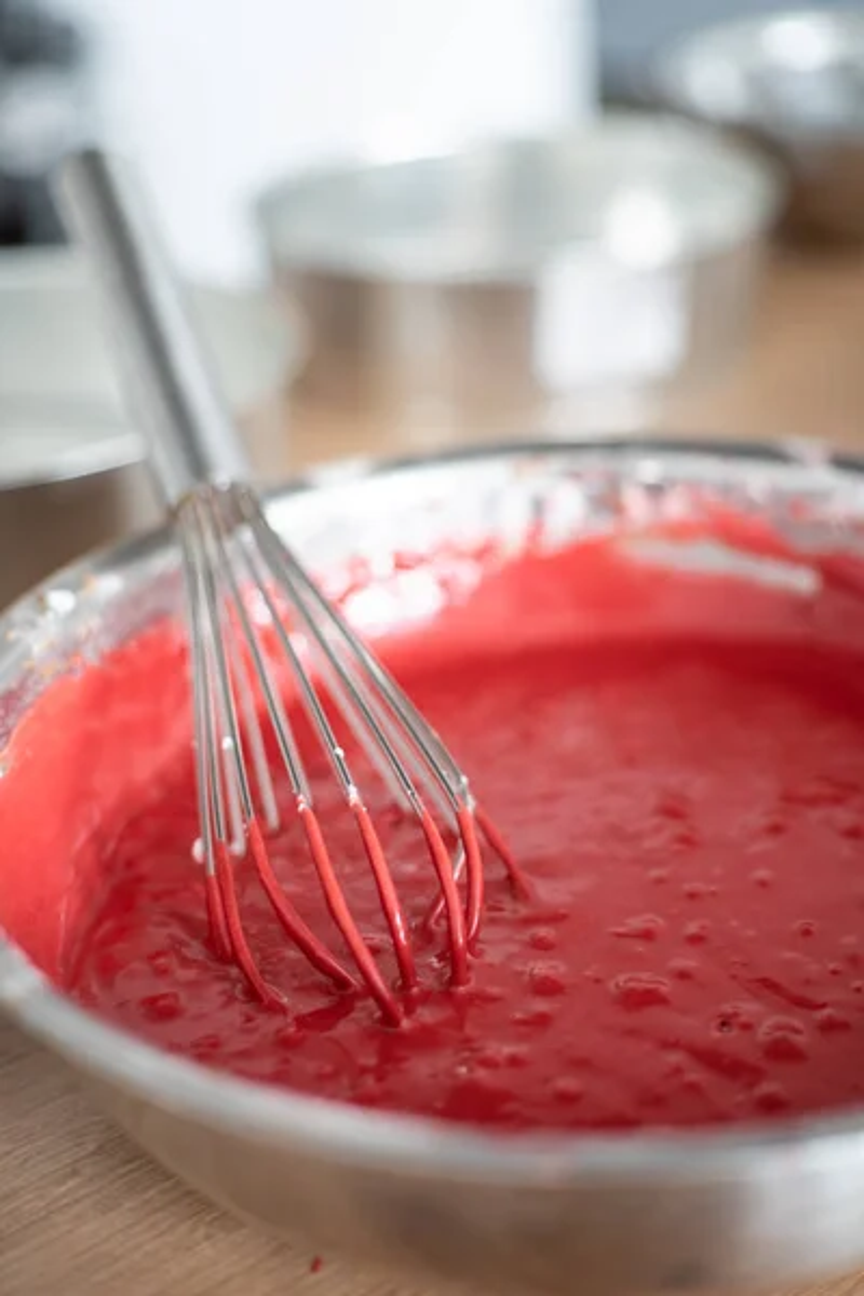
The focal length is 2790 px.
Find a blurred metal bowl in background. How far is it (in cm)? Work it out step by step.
Position in the image: (525, 268)
Edge pixels: (292, 294), (763, 234)
Span in pixels = √((763 − 292)² + (294 − 234)²) = 475 px
Actual span ≈ 18.5 cm
Distance = focal length × actual span / span in pixels = 2790 × 18.5 / 475 = 108.7 cm
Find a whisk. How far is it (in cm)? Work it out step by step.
Position in the image: (260, 662)
Edge pixels: (78, 156), (402, 1011)
Span in pixels = √((402 − 78)² + (1011 − 156)²) = 914 px
Actual span ≈ 25.8 cm
Distance = focal length × actual span / span in pixels = 2790 × 25.8 / 914 = 78.8 cm
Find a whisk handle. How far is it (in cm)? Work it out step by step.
Position in the image: (152, 327)
Edge pixels: (83, 150), (204, 482)
Span in pixels = √((204 − 83)² + (482 − 150)²) = 353 px
Actual span ≈ 10.3 cm
Distance = focal length × actual span / span in pixels = 2790 × 10.3 / 353 = 81.4 cm
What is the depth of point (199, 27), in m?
1.307
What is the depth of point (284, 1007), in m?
0.717
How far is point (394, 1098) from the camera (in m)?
0.688
